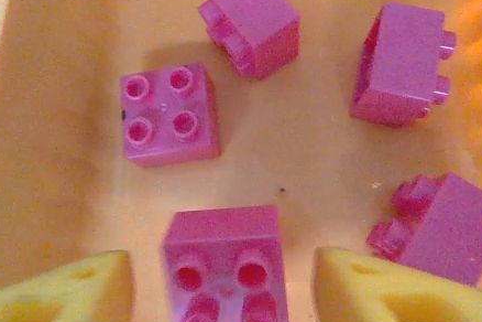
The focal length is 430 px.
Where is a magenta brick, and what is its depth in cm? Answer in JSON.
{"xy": [447, 231], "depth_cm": 11.6}
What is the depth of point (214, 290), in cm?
9.9
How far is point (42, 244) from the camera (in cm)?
13.1
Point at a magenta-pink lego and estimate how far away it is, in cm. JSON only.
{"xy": [251, 21], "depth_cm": 14.3}
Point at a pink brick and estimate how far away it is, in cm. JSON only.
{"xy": [170, 118], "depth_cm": 15.1}
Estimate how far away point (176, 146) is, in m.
0.149
